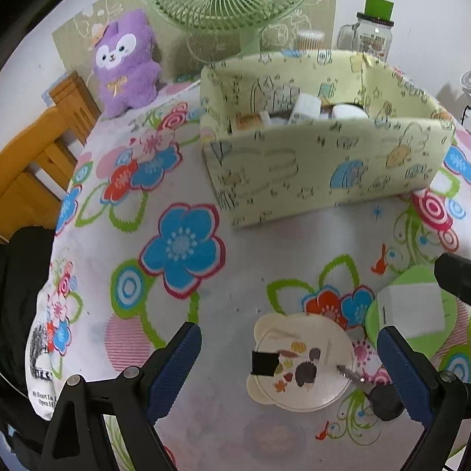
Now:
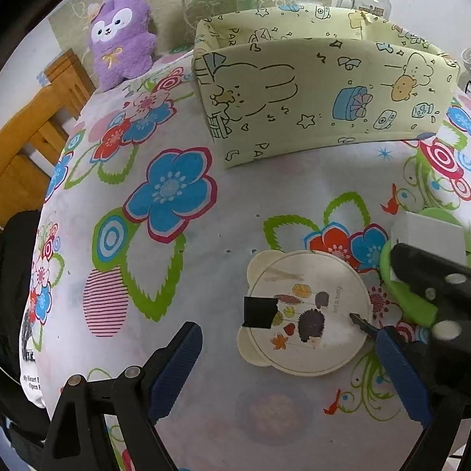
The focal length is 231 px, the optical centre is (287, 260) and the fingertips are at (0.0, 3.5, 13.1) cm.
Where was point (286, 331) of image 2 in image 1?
[286, 378]
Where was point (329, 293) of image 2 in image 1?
[321, 349]
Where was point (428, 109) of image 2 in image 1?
[421, 169]
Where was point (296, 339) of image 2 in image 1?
[294, 384]
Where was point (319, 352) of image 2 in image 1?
[312, 393]
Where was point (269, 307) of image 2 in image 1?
[272, 359]
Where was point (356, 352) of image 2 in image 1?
[342, 393]
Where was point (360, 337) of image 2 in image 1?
[345, 382]
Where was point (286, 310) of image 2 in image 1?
[286, 362]
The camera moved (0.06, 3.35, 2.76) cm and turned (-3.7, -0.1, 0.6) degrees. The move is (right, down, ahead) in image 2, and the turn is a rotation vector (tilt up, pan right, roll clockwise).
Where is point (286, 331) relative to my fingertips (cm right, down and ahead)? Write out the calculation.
In image 1: (286, 378)
Lens distortion: too large to triangulate
Depth by eye ≈ 12.4 cm
Right of the camera ≈ 0.0 cm
Down from the camera ≈ 4.0 cm
From the fingertips = (right, down, depth) - fingertips = (0.0, 4.0, 12.4) - (0.0, 3.5, 13.1) = (0.0, 0.5, -0.7) cm
Between the fingers? yes
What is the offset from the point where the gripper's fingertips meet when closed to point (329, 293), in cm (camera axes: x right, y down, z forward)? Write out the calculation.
In image 1: (321, 349)
Lens distortion: too large to triangulate
Depth by eye ≈ 13.0 cm
Right of the camera = (x - centre x) * depth / focal length = (329 - 287) * 13.0 / 231 = 2.4 cm
Down from the camera = (y - centre y) * depth / focal length = (293 - 260) * 13.0 / 231 = 1.9 cm
From the fingertips = (right, down, depth) - fingertips = (2.4, 1.9, 13.0) - (0.0, 3.5, 13.1) = (2.4, -1.6, -0.1) cm
Between the fingers? maybe
